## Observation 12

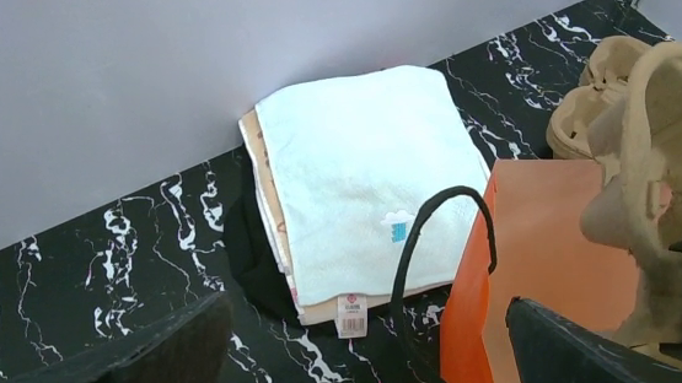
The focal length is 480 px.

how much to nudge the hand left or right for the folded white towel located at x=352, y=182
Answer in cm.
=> 2.9 cm left
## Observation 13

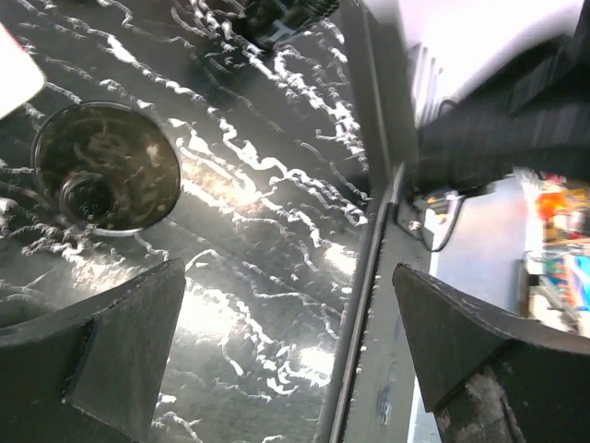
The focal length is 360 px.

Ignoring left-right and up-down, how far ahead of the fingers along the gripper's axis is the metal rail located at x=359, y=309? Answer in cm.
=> About 14.3 cm
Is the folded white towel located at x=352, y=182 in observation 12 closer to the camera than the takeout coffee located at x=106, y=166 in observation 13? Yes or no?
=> No
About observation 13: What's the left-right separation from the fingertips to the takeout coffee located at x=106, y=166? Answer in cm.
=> 16.6 cm left
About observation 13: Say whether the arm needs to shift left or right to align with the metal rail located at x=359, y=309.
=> Right
